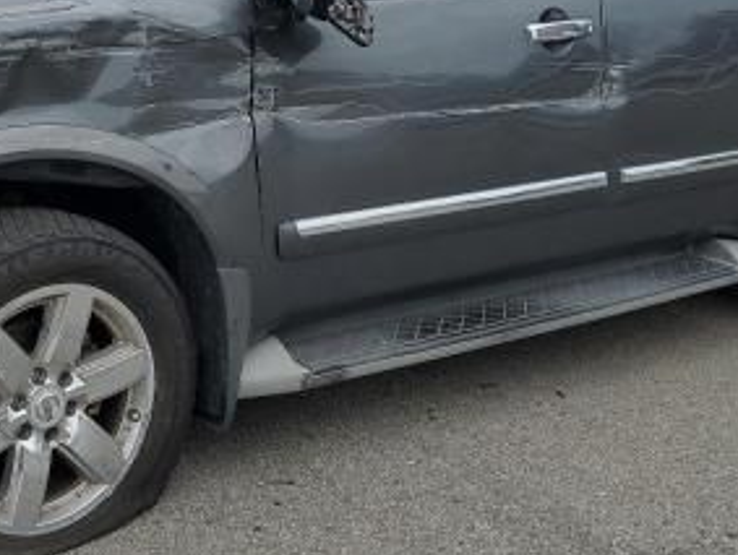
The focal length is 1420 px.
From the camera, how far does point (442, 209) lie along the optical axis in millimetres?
3830

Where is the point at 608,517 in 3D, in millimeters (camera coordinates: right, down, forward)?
(579, 580, 3587)

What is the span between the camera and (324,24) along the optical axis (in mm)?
3540

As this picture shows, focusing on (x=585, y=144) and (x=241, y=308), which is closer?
(x=241, y=308)

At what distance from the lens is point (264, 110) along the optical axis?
136 inches

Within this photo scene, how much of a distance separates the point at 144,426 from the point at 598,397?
161 centimetres

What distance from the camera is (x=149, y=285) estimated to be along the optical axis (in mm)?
3267

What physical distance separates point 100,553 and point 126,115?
102 cm

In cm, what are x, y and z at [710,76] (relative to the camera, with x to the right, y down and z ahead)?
(105, -62, 447)

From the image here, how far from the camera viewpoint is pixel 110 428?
3382 millimetres

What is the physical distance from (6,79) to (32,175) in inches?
8.9

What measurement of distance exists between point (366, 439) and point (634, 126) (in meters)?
1.22

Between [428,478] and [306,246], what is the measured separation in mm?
707

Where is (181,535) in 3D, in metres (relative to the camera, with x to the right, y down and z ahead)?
(-0.45, 0.62, 3.42)

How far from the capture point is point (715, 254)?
4764 millimetres

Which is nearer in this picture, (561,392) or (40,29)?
(40,29)

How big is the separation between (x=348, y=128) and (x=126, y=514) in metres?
1.09

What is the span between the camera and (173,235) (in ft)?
11.3

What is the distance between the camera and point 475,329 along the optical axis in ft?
13.1

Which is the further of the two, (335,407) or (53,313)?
(335,407)

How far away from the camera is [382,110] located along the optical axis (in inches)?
143
